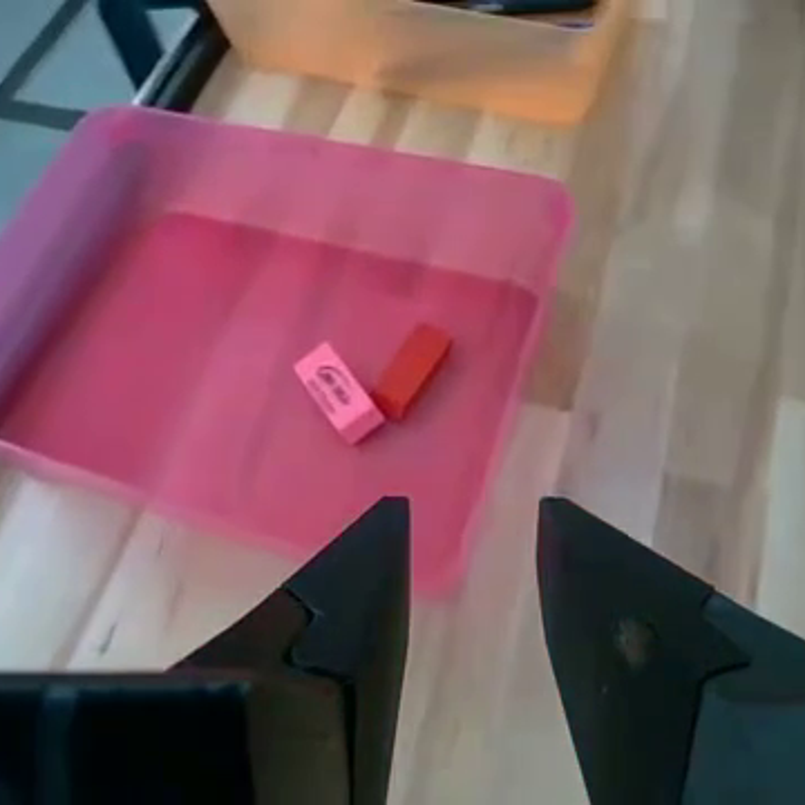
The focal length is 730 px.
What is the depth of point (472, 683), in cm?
28.7
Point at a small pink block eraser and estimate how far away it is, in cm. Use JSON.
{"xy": [341, 399], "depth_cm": 34.2}
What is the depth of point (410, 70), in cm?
43.2
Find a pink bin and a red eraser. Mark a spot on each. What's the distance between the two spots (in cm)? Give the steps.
Pink bin: pixel (213, 244), depth ≈ 40.8 cm
Red eraser: pixel (421, 354), depth ≈ 34.9 cm
Offset in the image plane ≈ 13.4 cm
Depth offset = 40.8 - 34.9 = 5.9 cm
Distance = sqrt(offset in the image plane^2 + depth offset^2) = sqrt(13.4^2 + 5.9^2) = 14.6 cm
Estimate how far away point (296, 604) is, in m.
0.071
